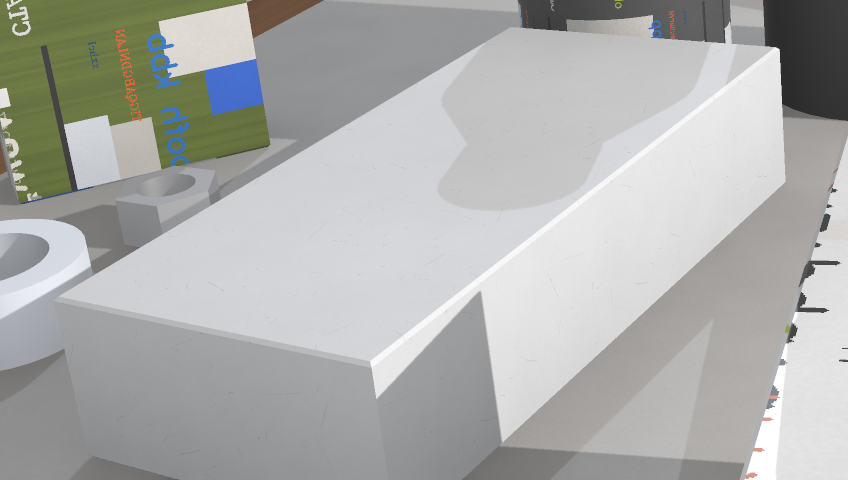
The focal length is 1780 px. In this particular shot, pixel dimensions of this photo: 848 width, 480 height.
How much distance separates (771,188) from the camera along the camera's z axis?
46.5 cm

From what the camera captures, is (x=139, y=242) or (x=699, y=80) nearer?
(x=699, y=80)

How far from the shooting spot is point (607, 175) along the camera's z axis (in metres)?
0.391

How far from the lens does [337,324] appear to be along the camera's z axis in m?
0.340

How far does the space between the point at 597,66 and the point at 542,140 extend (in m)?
0.052

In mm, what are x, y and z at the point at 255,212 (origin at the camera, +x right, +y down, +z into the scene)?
(-37, -6, 397)

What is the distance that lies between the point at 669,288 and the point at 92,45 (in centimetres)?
19.4

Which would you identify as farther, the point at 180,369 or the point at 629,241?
the point at 629,241

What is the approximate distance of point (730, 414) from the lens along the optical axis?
14.45 inches

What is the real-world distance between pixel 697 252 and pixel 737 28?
186 millimetres

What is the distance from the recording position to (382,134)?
0.433m

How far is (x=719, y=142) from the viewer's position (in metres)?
0.434

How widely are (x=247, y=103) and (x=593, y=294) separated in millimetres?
183

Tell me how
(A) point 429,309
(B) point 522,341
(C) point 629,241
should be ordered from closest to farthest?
(A) point 429,309, (B) point 522,341, (C) point 629,241

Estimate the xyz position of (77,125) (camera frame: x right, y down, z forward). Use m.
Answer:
(-0.102, -0.034, 0.525)

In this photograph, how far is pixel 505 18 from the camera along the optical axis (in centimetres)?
64.1

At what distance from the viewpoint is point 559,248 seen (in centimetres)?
37.5
